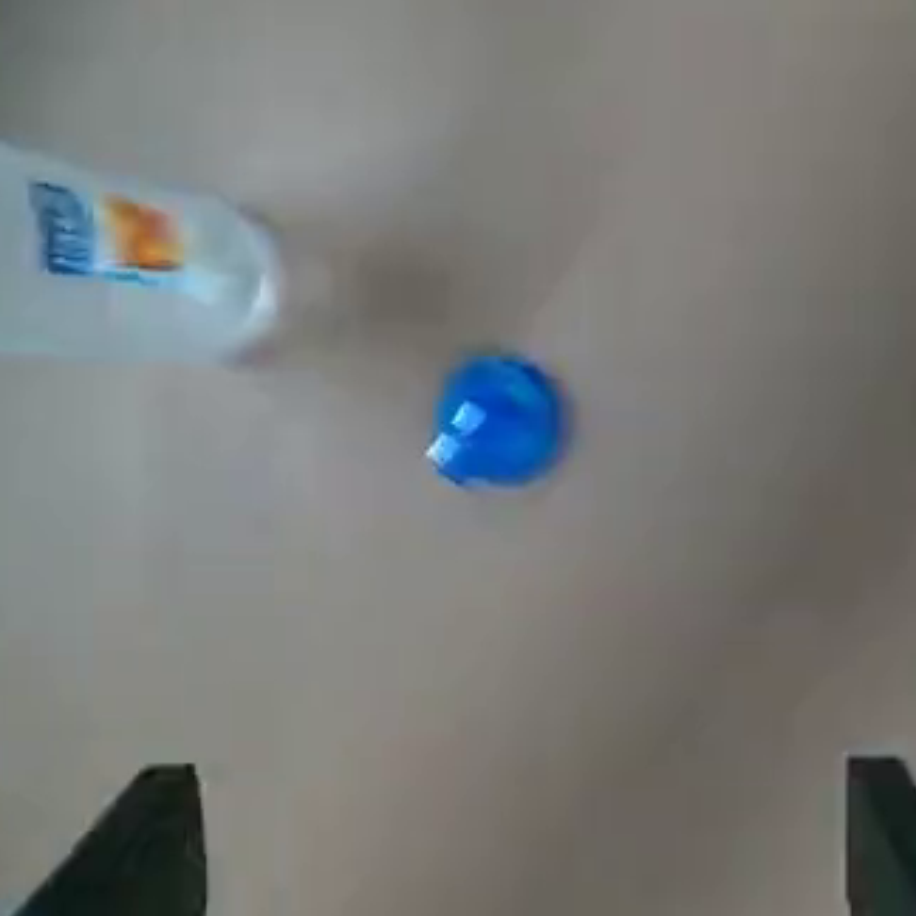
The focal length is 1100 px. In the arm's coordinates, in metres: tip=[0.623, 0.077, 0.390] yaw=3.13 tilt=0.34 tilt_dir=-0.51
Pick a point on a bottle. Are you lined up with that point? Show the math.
Bottle: pixel (15, 247)
Going straight down, the gripper lands at: (818, 529)
Offset right in the picture ≈ -0.297 m
Offset up in the picture ≈ 0.125 m
Picture right, in the arm's axes = (cos(yaw), sin(yaw)) = (cos(3.13), sin(3.13)) = (-1.000, 0.012)
Picture up, in the arm's axes = (-sin(yaw), cos(yaw)) = (-0.012, -1.000)
Move = offset right × picture right + offset up × picture up = -0.297 × (-1.000, 0.012) + 0.125 × (-0.012, -1.000) = (0.295, -0.129) m
Target = tip + move = (0.623, 0.077) + (0.295, -0.129) = (0.918, -0.052) m
Distance to move = √(0.295² + (-0.129)²) = 0.322 m
Lined up (within 0.02 m)? 0.322 ≥ 0.02, so no
